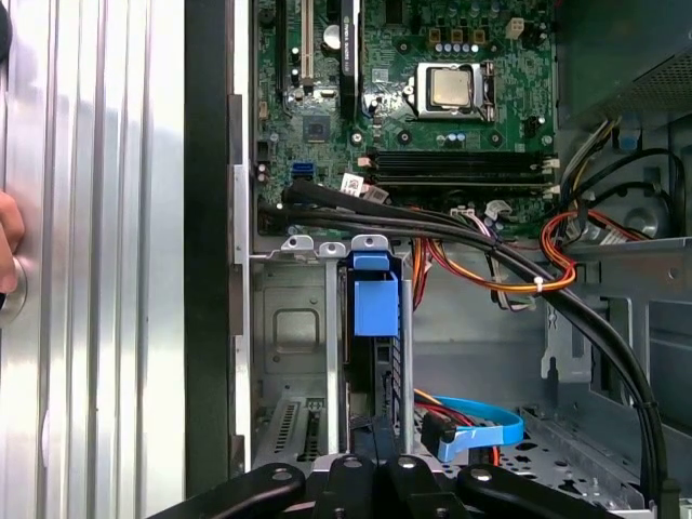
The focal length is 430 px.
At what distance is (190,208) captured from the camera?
18.4 cm

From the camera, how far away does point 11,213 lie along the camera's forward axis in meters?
0.341

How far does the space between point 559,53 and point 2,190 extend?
0.481 metres

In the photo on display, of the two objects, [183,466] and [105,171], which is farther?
[105,171]

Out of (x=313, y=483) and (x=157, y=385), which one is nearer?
(x=313, y=483)

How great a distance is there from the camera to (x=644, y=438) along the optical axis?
0.744ft

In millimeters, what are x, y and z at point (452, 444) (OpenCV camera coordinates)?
(42, 71, 168)

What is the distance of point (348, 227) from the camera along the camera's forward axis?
273 mm

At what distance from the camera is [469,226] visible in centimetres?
29.3

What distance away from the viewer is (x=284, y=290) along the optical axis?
356 mm

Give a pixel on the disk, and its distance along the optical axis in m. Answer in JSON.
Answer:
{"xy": [375, 309], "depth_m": 0.203}

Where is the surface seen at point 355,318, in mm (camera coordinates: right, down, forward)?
(4, 25, 203)

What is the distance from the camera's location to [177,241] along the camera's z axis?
0.358 m

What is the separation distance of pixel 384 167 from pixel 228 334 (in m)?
0.205

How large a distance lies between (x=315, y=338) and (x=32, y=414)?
241 millimetres

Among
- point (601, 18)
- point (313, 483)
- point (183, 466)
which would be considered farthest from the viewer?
point (601, 18)

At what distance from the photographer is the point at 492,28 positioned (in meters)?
0.352

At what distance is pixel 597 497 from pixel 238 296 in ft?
0.718
